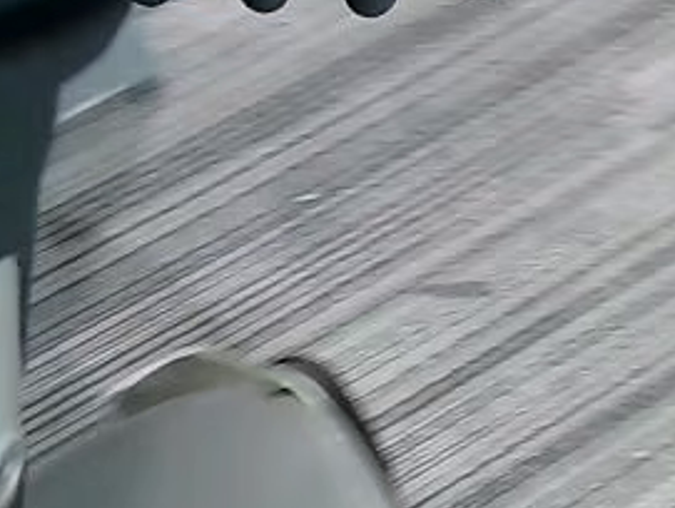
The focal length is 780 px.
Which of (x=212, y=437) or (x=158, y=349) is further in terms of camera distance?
(x=158, y=349)

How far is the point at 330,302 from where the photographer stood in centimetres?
47.7

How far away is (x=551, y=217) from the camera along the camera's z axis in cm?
49.8

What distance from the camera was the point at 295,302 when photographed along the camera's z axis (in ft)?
1.56

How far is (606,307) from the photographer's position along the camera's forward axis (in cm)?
49.1

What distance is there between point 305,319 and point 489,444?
0.13 m

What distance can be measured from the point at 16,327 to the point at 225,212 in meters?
0.42

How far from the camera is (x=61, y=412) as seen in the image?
17.87 inches

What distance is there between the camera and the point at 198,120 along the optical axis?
49.3cm

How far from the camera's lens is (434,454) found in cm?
46.8

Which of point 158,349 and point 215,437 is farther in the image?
point 158,349

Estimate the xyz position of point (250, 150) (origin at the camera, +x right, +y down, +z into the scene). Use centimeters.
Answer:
(-5.6, -6.6, 49.1)

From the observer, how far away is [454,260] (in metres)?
0.49

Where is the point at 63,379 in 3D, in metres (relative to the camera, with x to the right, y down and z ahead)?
(-0.161, 0.073, 0.457)

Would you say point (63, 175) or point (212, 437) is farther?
point (63, 175)

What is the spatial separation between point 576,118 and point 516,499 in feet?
0.79

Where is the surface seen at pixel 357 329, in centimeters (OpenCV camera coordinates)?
(1.2, 4.5, 47.5)

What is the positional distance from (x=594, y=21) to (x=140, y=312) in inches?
13.89

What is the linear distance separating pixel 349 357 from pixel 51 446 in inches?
7.08

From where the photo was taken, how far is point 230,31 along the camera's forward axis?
1.660 ft

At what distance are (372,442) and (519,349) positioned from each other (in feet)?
0.34
